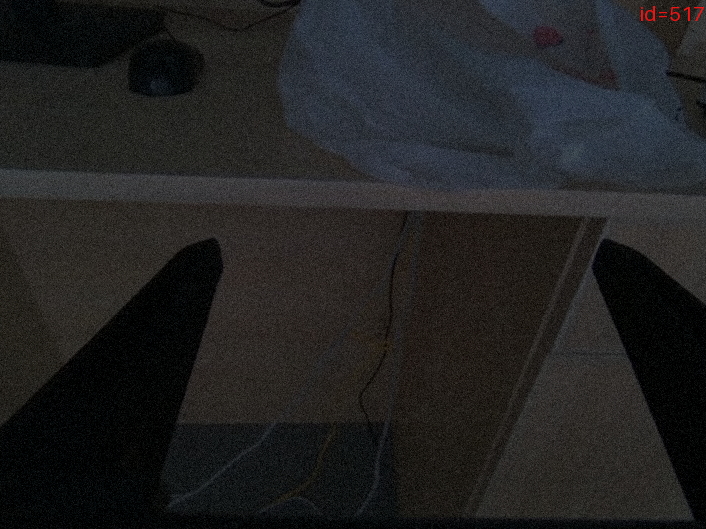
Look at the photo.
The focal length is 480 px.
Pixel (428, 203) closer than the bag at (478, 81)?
No

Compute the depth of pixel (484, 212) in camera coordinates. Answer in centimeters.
30.7

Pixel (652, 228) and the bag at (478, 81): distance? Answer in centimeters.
18.4

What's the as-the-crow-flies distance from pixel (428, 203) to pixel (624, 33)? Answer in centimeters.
22.0

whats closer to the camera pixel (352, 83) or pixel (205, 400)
pixel (352, 83)

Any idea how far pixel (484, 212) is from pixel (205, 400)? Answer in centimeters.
101.1

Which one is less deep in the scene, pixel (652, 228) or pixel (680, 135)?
pixel (680, 135)

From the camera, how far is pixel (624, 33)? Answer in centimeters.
35.7

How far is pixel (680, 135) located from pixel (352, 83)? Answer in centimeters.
18.8

